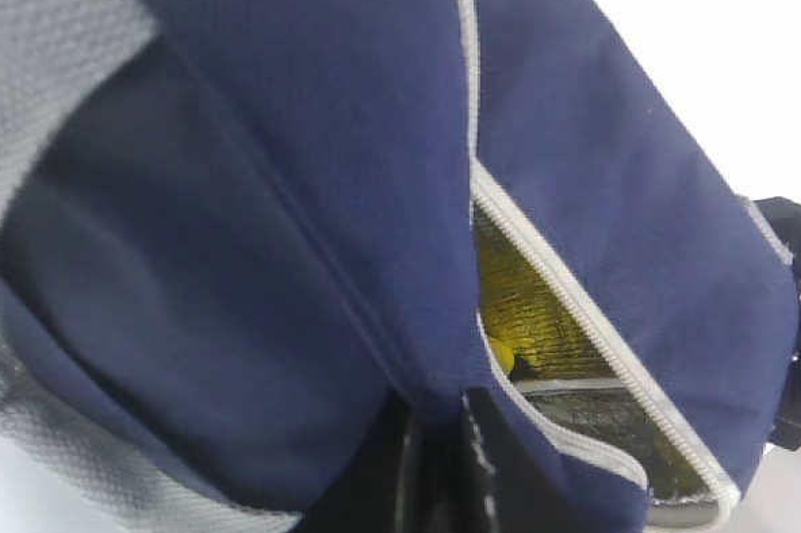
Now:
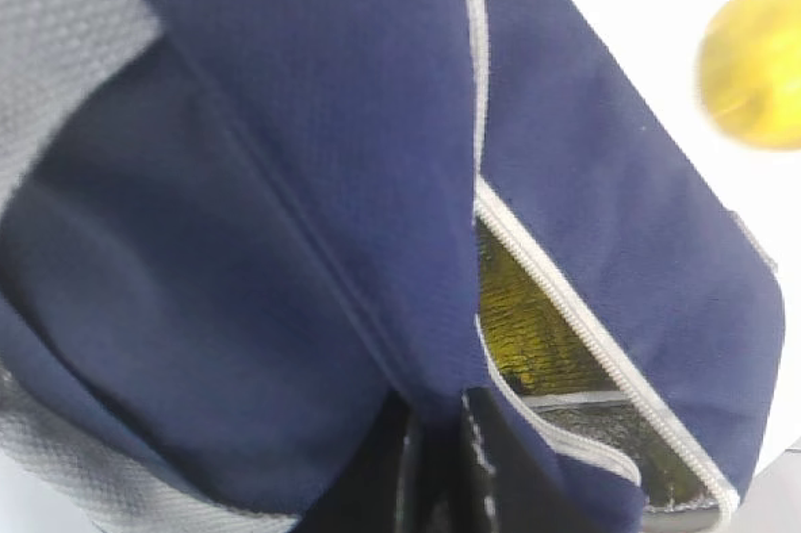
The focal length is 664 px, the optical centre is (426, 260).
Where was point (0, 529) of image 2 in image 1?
[13, 513]
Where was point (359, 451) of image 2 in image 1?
on the gripper
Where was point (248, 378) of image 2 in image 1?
[250, 364]
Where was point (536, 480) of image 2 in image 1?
on the gripper
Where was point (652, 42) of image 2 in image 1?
[663, 18]
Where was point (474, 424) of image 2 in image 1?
on the gripper
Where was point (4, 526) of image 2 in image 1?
[17, 511]
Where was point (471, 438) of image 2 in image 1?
on the gripper
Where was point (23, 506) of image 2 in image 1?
[35, 490]
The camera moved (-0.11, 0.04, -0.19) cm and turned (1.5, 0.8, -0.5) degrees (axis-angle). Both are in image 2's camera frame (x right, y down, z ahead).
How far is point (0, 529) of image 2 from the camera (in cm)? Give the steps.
Same point in image 1: (13, 513)
Lens distortion: small
Corrected for the turn = (13, 513) rotated by (-1.5, -0.8, 0.5) degrees = (-7, 532)
Disparity in x = -7 - 0 = -7 px, too small to triangulate
Estimated depth ≈ 23.4 cm
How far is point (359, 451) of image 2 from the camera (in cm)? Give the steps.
Same point in image 1: it moves with the camera, so can't triangulate
Estimated depth ≈ 9.4 cm
